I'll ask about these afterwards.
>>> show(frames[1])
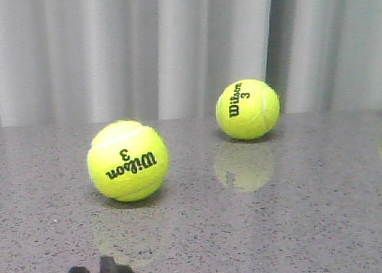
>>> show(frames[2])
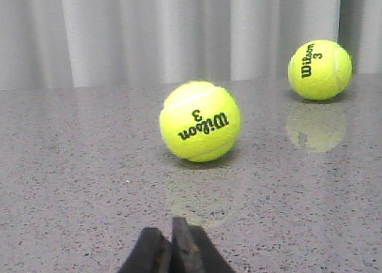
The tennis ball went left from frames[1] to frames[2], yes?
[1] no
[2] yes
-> 1
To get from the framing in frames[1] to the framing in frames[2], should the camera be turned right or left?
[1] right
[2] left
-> 2
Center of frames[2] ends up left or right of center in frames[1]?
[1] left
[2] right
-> 1
